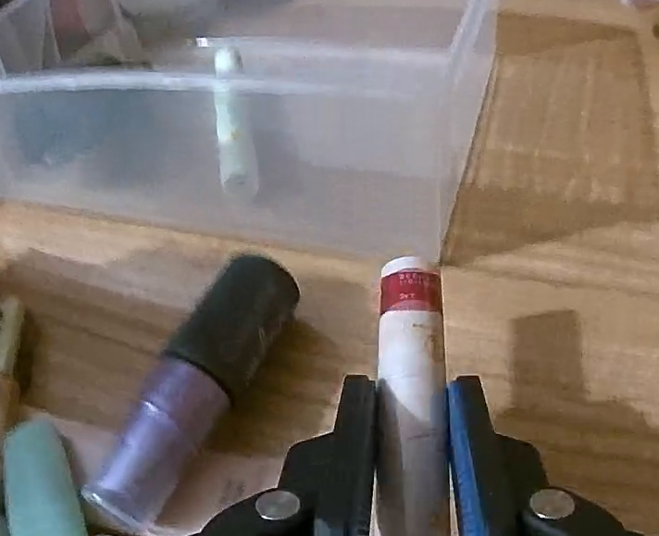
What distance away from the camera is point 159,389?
0.14 metres

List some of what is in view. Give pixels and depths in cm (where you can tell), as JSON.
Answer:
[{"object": "mint-green tube", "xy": [43, 502], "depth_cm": 13.1}, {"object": "red band", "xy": [410, 292]}]

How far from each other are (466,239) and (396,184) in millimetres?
45

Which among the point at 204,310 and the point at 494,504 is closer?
the point at 494,504

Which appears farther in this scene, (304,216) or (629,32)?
(629,32)

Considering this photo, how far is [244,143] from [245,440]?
0.292ft

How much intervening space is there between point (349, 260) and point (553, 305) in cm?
7.1

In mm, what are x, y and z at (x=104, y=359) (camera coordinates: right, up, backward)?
(-80, -32, -190)

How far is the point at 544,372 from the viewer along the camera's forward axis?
15.8cm

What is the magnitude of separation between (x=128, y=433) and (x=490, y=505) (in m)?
0.10

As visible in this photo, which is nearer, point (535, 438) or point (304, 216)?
point (535, 438)

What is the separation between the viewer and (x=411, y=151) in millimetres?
153

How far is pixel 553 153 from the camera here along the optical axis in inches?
8.66

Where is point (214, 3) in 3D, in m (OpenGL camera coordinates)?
(-0.073, 0.156, -0.311)

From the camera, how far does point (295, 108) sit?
0.15 metres

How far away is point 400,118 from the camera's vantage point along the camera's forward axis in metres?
0.14

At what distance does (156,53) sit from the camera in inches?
13.52

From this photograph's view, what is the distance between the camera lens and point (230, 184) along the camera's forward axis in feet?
0.63
